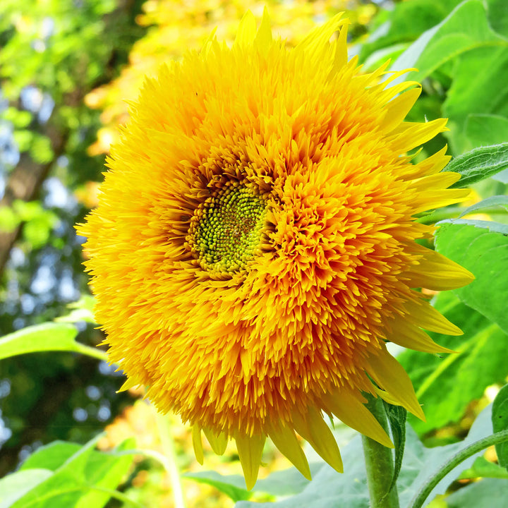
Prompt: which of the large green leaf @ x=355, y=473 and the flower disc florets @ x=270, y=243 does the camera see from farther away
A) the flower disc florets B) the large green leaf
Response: B

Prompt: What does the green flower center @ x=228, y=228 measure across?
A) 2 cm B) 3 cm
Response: B

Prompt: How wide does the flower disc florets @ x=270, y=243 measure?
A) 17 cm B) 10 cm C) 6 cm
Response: A

